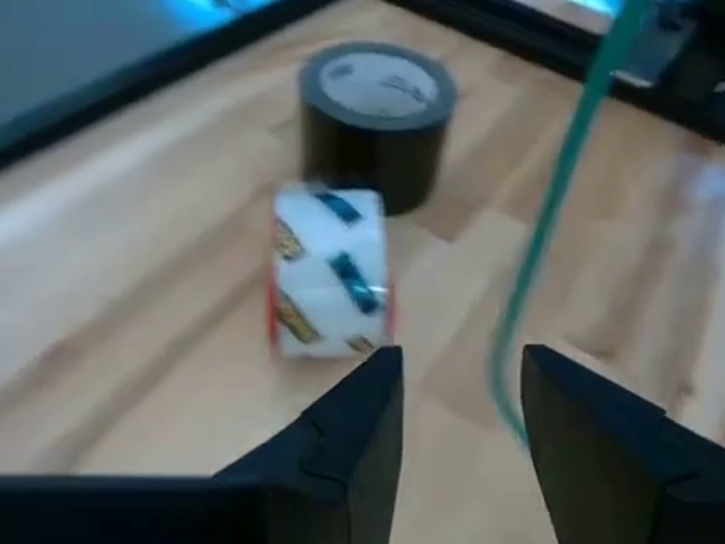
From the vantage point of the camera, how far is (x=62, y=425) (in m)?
0.278

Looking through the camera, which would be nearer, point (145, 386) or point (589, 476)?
point (589, 476)

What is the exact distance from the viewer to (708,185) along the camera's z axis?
0.454 metres

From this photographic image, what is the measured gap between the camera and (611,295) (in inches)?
14.28

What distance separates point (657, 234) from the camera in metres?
0.407

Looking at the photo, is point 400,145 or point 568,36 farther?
point 568,36

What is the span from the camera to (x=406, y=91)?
37.6cm

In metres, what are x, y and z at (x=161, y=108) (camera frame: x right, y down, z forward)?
(-0.160, -0.131, 0.453)

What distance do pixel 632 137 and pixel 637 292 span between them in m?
0.195

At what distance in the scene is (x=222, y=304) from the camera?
13.07 inches

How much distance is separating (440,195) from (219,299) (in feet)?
0.589

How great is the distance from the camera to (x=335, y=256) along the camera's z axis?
24.8cm

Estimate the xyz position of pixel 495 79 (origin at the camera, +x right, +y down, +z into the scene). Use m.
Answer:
(0.131, -0.189, 0.534)

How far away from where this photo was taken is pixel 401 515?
0.854ft

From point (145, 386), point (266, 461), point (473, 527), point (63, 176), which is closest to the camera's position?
point (266, 461)

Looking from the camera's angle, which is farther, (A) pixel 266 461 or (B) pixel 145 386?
(B) pixel 145 386

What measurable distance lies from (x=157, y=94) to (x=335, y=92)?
0.183m

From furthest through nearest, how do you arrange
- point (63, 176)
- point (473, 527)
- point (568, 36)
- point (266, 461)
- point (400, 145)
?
point (568, 36) > point (63, 176) > point (400, 145) > point (473, 527) > point (266, 461)

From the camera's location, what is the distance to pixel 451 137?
0.464 metres

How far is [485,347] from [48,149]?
335mm

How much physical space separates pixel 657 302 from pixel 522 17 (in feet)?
1.235

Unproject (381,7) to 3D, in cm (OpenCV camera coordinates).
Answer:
(2.2, -29.4, 61.4)

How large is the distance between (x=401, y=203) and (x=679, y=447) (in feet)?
1.092
